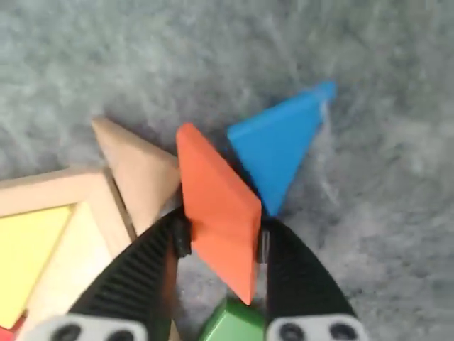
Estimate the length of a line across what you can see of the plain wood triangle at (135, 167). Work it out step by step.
Actual size ≈ 2.1 cm
Opposite edges: (114, 177), (169, 153)
Size in the image = √((169 - 114)² + (177 - 153)²) = 60 px
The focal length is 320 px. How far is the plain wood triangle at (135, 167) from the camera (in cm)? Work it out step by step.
Depth = focal length × actual size / size in the image = 320 × 2.1 / 60 = 11.2 cm
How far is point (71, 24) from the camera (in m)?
0.095
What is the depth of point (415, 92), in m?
0.096
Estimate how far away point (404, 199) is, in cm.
11.1
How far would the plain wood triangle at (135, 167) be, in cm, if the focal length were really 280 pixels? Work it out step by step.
Depth = focal length × actual size / size in the image = 280 × 2.1 / 60 = 9.8 cm
